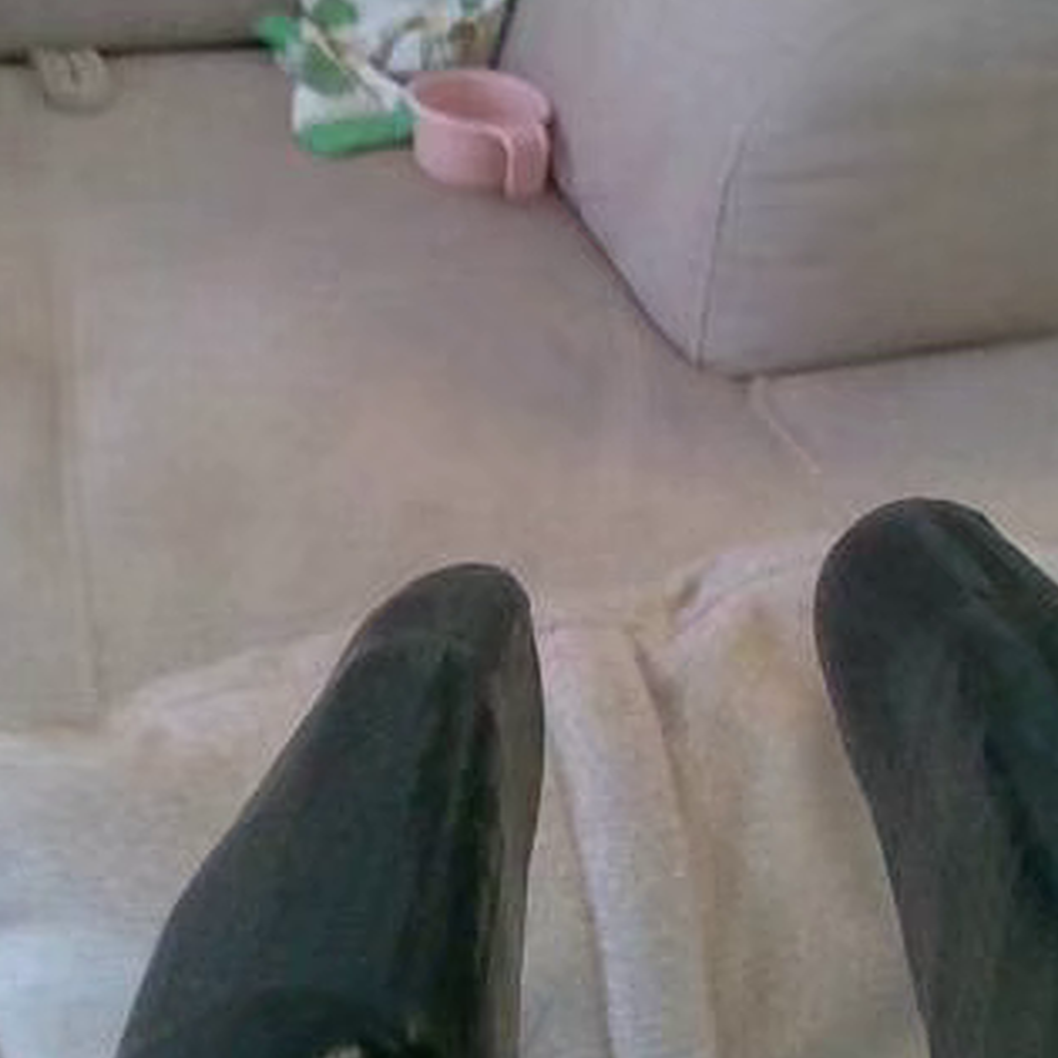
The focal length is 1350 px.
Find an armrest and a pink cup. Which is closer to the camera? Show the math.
Armrest: pixel (841, 52), depth ≈ 54.3 cm
Pink cup: pixel (481, 119), depth ≈ 71.7 cm
Compare the depths: 54.3 < 71.7
Answer: armrest
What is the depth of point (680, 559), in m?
0.50
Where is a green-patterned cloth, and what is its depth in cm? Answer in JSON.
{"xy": [377, 25], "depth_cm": 80.8}
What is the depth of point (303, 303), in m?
0.61
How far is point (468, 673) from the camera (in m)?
0.08
